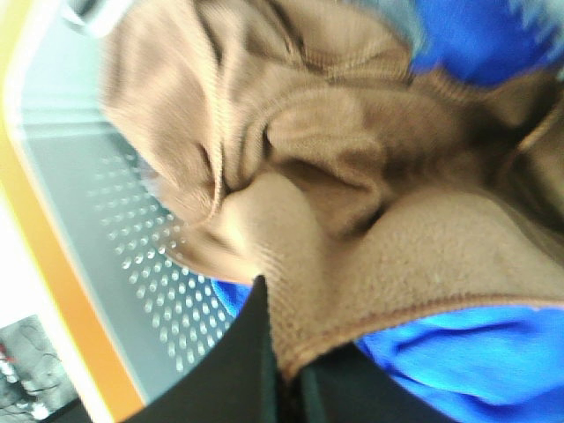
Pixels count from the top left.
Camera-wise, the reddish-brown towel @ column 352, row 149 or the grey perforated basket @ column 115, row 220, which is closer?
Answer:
reddish-brown towel
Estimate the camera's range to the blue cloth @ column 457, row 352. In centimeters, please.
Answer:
25.6
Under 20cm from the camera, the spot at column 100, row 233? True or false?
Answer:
False.
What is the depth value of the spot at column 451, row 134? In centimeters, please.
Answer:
24.9
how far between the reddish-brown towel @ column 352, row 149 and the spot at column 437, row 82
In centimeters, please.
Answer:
5.9
